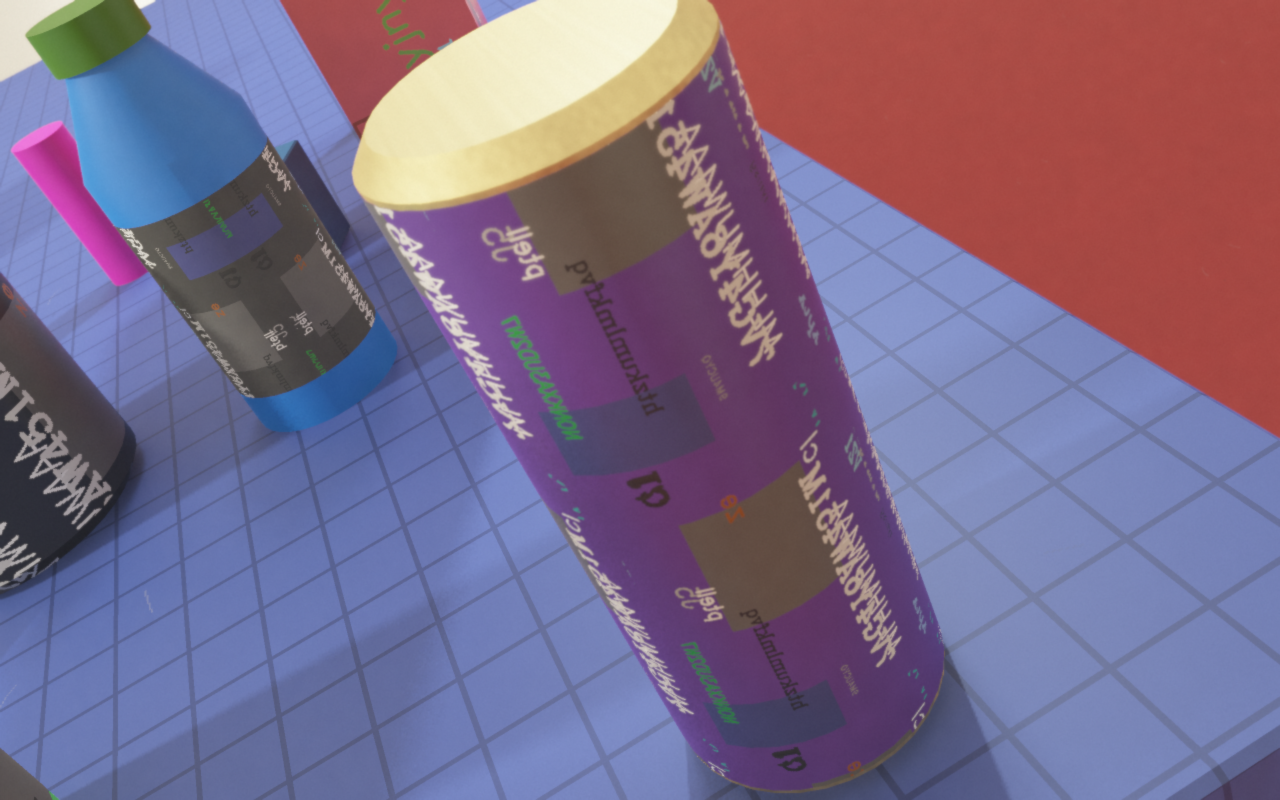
Range to point (x=900, y=417)?
283 mm.

Range to the cylinder at (x=74, y=201)?
530 mm.

Range to point (x=522, y=159)?
140 mm.

Range to the bottle at (x=215, y=217)?
344 mm.

Range to the can at (x=664, y=373)?
157 mm.

